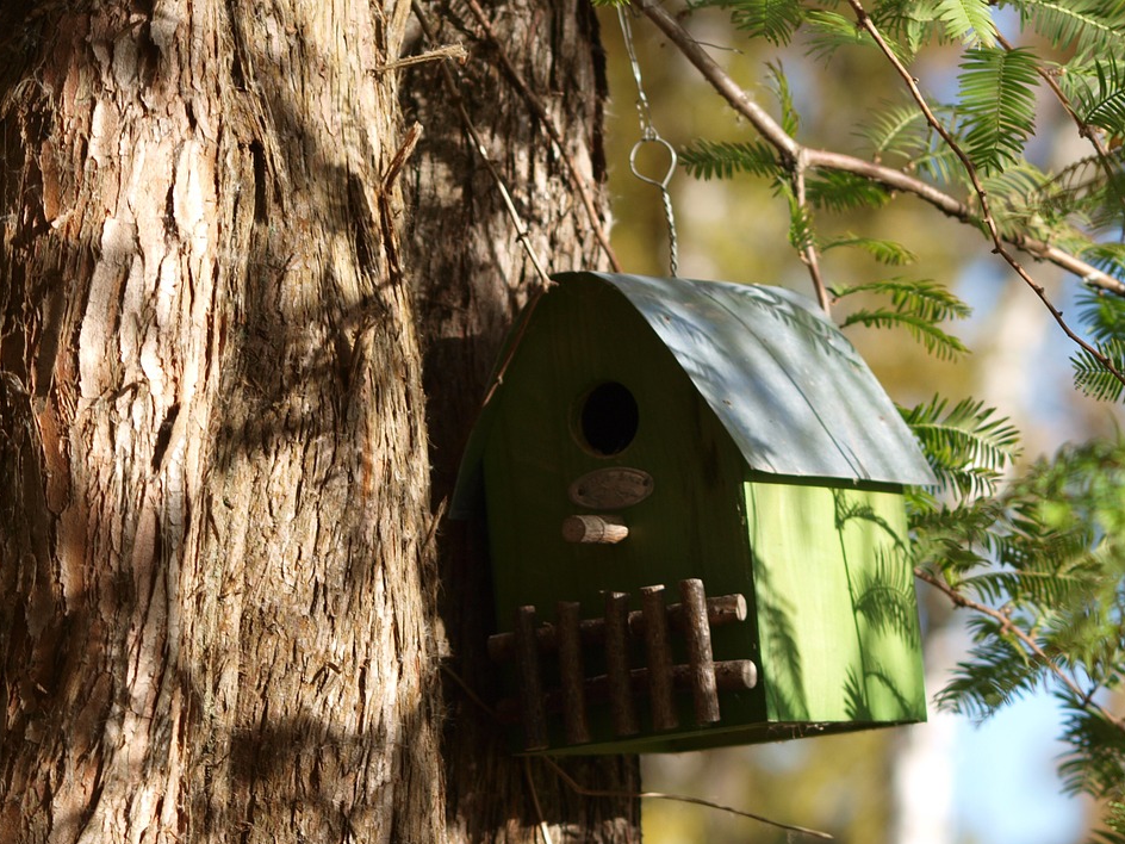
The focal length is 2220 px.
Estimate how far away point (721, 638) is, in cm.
97.4
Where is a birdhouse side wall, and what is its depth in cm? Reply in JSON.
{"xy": [834, 604], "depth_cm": 101.0}
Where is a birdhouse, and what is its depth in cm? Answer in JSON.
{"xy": [691, 521], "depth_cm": 98.3}
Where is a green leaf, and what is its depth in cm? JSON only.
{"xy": [998, 103], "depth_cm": 98.6}
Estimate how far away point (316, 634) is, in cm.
89.2
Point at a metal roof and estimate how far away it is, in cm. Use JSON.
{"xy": [752, 382], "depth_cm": 99.6}
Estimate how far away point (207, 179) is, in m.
0.859
